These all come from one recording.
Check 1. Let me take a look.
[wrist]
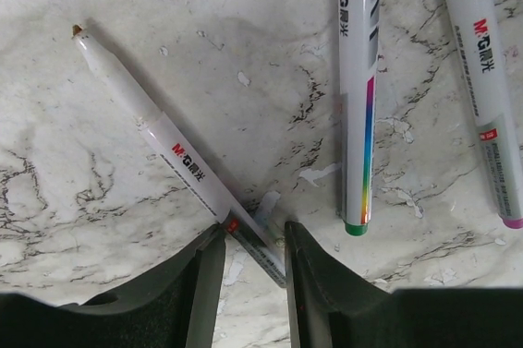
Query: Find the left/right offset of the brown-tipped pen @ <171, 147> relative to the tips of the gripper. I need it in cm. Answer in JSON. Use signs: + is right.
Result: {"right_cm": -2.4}
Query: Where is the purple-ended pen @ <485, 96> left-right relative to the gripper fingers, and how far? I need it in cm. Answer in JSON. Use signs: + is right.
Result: {"right_cm": 6.9}
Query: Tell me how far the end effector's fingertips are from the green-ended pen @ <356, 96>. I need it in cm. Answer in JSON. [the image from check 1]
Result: {"value_cm": 7.1}
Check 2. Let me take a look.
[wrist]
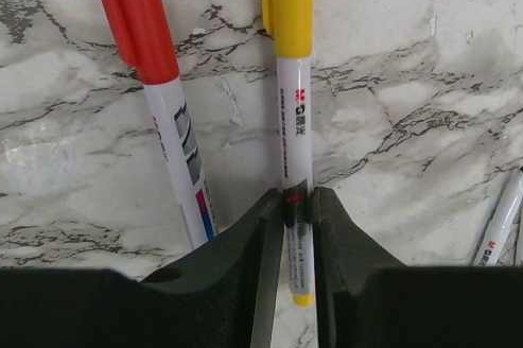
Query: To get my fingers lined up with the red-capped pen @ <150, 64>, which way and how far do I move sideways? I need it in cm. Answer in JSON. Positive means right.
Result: {"right_cm": -3.6}
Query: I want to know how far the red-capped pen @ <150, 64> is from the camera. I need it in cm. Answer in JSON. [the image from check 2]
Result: {"value_cm": 10.7}
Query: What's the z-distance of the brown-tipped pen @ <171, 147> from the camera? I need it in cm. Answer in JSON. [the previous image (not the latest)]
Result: {"value_cm": 11.4}
